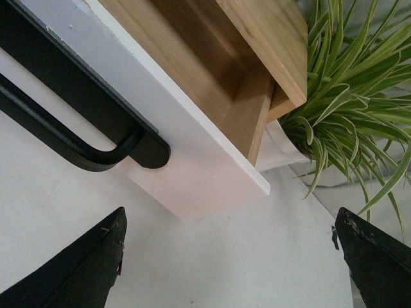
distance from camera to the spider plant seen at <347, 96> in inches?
About 10.7 in.
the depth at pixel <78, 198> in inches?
About 10.4 in.
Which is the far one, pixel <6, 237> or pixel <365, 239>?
Pixel <6, 237>.
